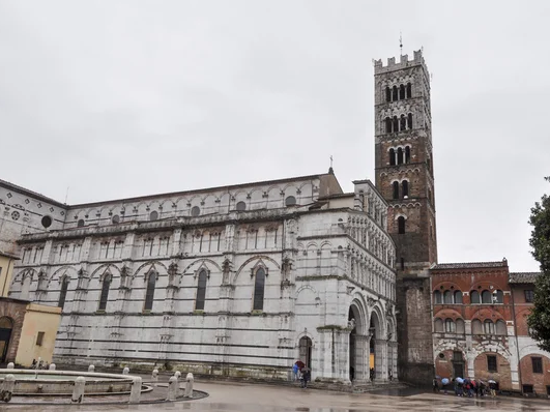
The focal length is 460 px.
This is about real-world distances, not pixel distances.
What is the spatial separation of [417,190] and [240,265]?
70.9 feet

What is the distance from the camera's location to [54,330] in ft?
132

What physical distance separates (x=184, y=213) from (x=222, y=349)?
52.9ft

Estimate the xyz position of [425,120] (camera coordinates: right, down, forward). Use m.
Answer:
(17.03, -9.68, 51.93)

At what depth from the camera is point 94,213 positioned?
5298 cm

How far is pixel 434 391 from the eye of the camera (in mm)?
37293

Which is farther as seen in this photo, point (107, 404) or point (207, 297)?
point (207, 297)

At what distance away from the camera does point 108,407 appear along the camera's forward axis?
636 inches

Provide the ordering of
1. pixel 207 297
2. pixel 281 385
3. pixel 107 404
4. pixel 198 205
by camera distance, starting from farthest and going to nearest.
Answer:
pixel 198 205 → pixel 207 297 → pixel 281 385 → pixel 107 404

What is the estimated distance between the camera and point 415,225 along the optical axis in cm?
4745

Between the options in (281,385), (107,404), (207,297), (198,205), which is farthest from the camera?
(198,205)

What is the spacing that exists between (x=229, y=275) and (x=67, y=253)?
65.0ft

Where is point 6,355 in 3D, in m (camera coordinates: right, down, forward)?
(-20.80, 11.61, 35.48)

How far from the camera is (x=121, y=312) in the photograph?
41.3 metres

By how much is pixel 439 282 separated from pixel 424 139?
1560 centimetres

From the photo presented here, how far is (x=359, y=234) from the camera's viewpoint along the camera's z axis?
37195 millimetres

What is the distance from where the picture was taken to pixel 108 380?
19585 millimetres

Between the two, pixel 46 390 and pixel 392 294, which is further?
pixel 392 294

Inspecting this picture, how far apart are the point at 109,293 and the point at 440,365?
31961 millimetres

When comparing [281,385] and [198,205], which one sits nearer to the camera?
[281,385]

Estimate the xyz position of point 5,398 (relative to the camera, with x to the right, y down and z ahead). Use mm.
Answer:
(-9473, 6761, 16099)

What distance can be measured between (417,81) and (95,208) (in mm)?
39963

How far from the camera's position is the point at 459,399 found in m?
31.3
